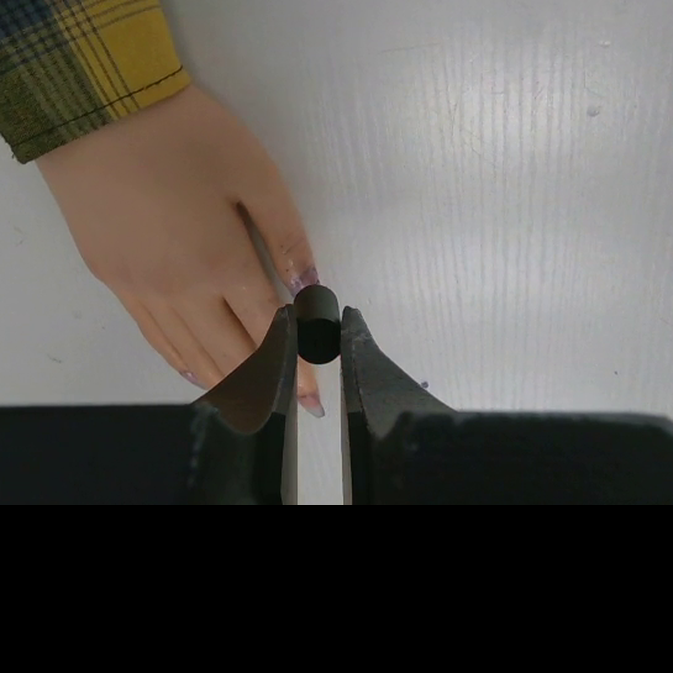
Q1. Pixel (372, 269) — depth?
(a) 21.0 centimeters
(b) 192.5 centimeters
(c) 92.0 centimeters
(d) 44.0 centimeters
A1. a

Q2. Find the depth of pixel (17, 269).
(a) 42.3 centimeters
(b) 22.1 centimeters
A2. b

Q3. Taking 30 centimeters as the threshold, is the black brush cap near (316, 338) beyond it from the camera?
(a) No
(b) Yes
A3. a

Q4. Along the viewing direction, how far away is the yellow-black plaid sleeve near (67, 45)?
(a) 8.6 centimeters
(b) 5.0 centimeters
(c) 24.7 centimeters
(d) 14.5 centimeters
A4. d

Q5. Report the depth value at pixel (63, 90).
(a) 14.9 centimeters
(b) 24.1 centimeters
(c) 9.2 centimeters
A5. a

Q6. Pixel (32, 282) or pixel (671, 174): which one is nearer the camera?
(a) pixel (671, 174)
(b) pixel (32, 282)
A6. a

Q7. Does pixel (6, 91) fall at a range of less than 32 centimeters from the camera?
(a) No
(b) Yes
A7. b

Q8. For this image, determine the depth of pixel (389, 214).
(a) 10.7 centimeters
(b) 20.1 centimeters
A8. b

